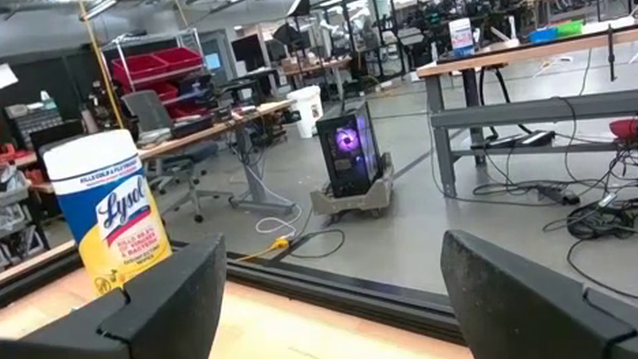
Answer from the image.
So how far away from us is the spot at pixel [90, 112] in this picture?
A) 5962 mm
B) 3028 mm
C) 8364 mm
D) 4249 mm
D)
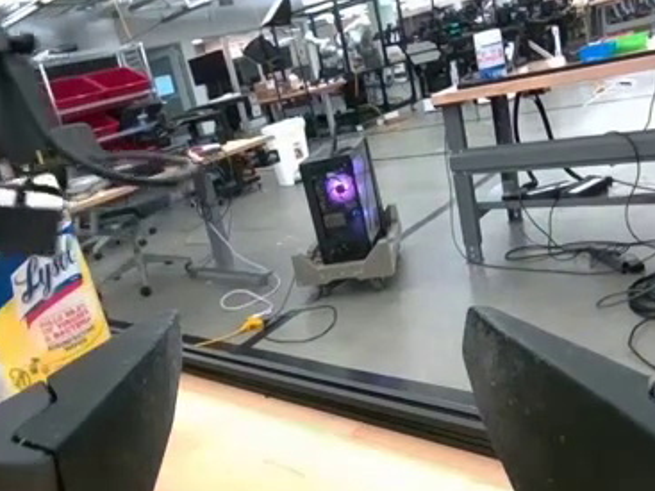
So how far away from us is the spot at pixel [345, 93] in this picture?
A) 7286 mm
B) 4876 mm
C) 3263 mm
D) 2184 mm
B)
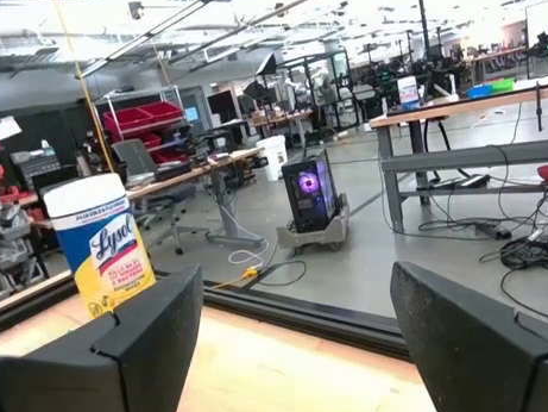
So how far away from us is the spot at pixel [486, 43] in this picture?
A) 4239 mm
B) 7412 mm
A)
